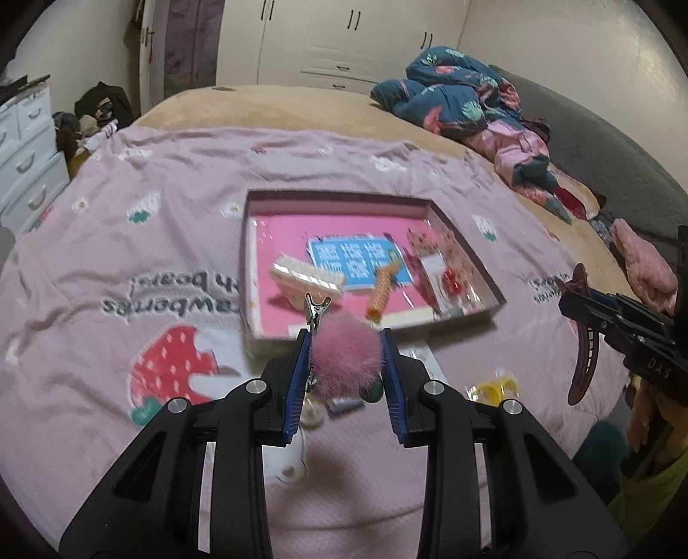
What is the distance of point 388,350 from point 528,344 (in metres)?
0.31

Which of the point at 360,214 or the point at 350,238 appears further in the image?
the point at 360,214

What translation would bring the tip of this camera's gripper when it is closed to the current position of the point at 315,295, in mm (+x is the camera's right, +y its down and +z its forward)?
(-26, -15, 122)

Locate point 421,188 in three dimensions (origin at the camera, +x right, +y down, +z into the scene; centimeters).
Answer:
(16.1, -17.6, 51.2)

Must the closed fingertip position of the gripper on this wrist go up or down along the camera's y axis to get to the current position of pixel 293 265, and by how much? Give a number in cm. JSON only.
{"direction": "up", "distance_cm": 4.3}

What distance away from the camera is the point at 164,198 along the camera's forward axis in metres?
0.32

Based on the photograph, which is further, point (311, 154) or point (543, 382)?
point (311, 154)

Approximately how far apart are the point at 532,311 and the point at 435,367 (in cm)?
22.5

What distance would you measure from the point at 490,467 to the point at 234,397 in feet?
0.27

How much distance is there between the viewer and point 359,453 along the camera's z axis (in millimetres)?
178

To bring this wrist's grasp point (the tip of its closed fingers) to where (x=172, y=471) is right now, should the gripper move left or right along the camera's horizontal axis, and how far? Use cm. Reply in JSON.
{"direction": "left", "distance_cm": 4.1}

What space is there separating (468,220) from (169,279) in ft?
1.57

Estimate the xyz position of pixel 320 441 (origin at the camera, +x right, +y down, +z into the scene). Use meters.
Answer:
(-0.018, 0.133, 0.180)

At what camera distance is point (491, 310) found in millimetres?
284

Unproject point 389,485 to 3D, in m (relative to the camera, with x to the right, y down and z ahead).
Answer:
(0.037, 0.170, 0.160)

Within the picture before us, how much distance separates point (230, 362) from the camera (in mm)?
212

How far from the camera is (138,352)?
0.608 feet

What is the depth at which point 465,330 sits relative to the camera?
11.55 inches

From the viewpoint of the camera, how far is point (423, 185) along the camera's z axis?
1.730ft

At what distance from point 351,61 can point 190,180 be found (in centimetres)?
248.7

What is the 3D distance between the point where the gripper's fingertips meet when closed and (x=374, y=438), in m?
0.12

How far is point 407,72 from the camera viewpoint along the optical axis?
1.12 metres

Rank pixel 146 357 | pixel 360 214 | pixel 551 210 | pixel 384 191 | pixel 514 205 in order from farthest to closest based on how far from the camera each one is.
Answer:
pixel 551 210
pixel 514 205
pixel 384 191
pixel 360 214
pixel 146 357

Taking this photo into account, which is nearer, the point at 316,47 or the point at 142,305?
the point at 142,305

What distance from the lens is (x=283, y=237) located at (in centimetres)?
33.6

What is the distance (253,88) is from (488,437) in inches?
64.59

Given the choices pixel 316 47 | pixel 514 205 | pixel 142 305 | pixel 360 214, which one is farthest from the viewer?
pixel 316 47
